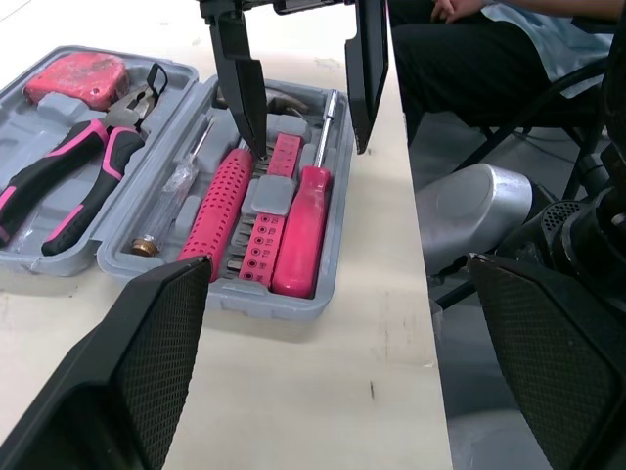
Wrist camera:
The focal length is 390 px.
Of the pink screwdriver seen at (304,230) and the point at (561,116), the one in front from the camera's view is the pink screwdriver seen at (304,230).
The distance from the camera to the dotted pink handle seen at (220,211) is 21.7 cm.
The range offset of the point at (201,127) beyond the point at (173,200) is 4.7 cm.
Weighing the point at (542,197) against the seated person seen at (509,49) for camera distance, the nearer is the point at (542,197).
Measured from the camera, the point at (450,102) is 89.0 cm away.
